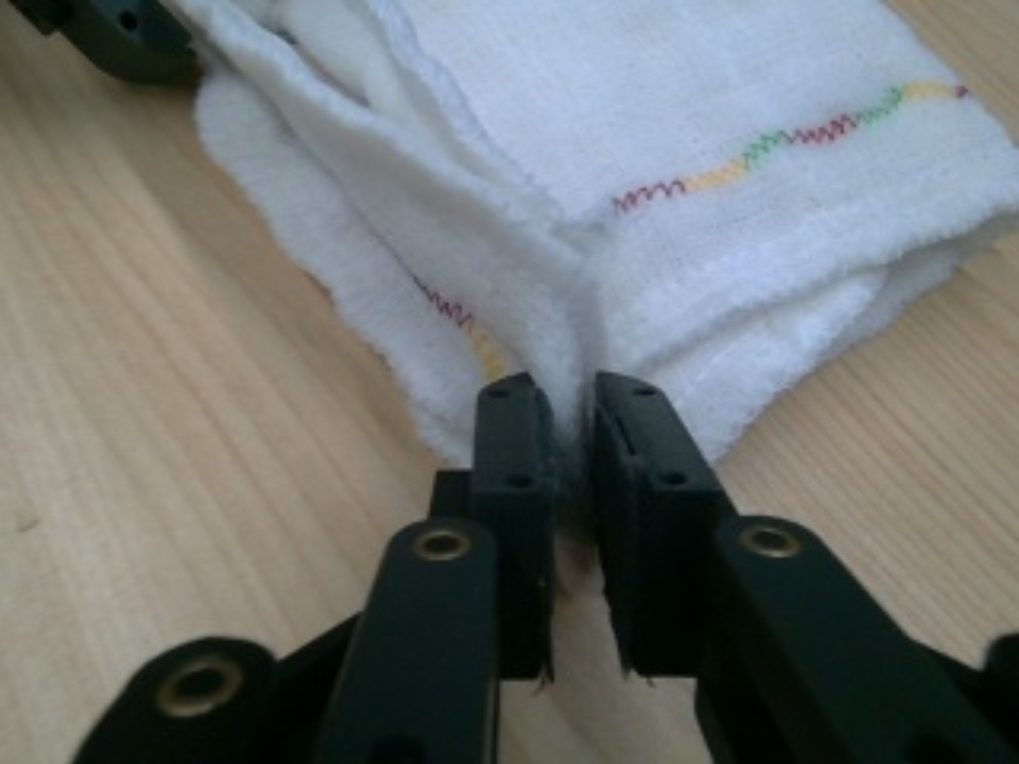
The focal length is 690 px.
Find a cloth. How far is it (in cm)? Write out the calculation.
Pixel: (651, 189)
Endpoints: (275, 232), (1007, 232)
Span in the image = 1007 - 275 = 732 px
Physical span ≈ 13.7 cm
Depth = focal length * physical span / span in the image = 690 * 13.7 / 732 = 12.9 cm
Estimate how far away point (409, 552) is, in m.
0.07
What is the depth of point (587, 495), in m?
0.09
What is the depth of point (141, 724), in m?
0.05
